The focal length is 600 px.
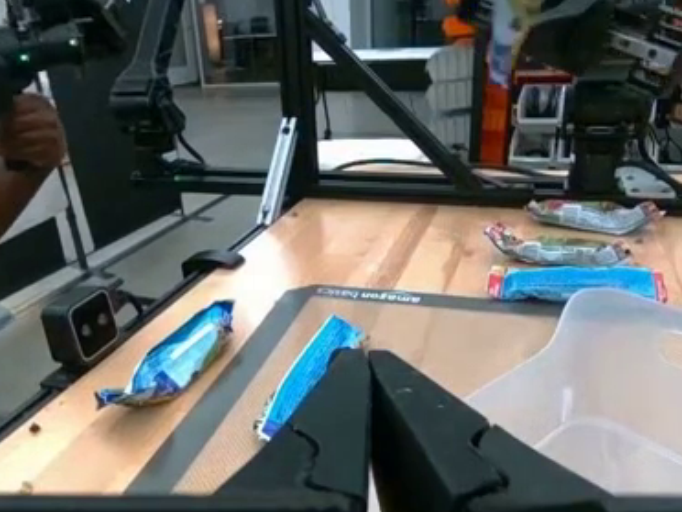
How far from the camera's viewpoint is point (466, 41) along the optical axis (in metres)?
2.935

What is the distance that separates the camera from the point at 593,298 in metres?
0.327

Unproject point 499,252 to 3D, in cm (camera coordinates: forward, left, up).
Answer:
(60.4, -15.7, 0.3)

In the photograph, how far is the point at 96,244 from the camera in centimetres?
301.6

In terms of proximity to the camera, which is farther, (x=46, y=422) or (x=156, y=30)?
(x=156, y=30)

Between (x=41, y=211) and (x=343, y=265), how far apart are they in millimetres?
2464

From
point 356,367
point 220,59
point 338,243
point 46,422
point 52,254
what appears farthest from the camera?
point 220,59

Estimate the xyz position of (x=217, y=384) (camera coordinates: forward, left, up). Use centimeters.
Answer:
(40.5, 8.6, -8.9)

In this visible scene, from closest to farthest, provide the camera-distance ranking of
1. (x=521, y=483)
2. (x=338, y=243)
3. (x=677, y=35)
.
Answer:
1. (x=521, y=483)
2. (x=677, y=35)
3. (x=338, y=243)

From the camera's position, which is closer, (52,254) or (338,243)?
(338,243)

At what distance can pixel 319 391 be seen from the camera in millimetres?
85

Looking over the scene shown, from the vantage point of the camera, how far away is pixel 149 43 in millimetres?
804

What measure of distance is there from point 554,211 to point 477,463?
642mm

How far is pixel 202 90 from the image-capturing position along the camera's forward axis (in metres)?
4.850

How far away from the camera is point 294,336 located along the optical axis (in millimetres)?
466

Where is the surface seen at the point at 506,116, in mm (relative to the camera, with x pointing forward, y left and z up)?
(2889, -780, 657)

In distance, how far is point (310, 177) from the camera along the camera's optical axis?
813mm

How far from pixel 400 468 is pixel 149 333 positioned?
1.415 ft

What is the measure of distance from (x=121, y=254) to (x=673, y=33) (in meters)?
3.071

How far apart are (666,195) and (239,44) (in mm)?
4301

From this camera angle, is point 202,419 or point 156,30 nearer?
point 202,419

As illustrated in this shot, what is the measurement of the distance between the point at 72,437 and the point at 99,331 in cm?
9.5

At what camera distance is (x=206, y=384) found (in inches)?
15.97
